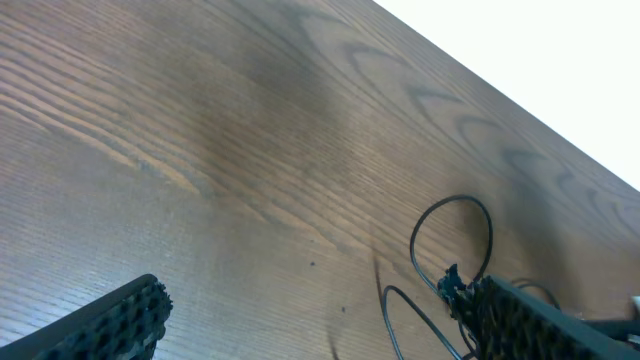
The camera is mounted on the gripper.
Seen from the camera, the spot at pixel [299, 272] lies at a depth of 34.9 cm.
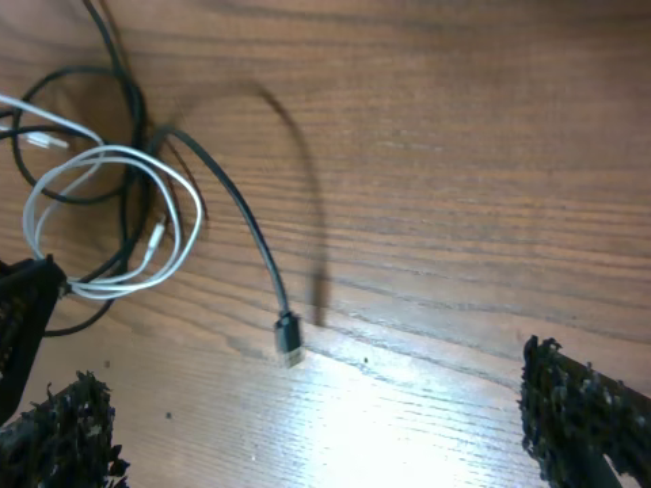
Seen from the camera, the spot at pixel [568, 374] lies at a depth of 8.3 cm.
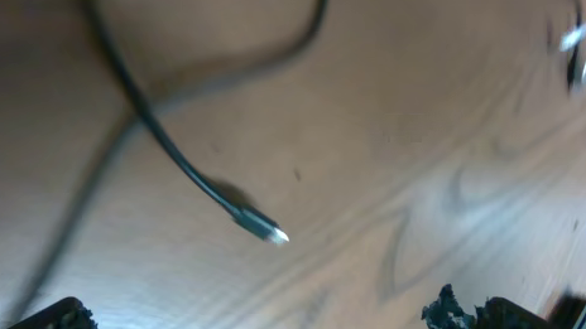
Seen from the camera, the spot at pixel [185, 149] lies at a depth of 19.8 cm.
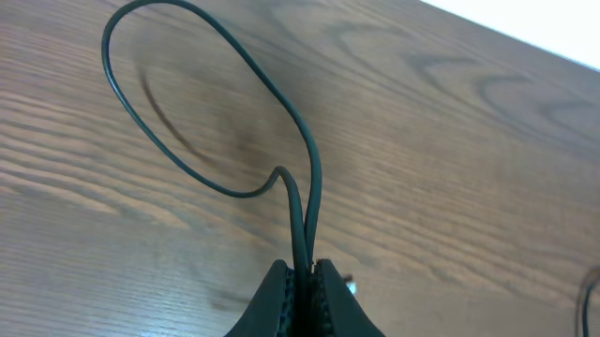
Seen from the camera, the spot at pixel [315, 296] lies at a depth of 8.0 cm.
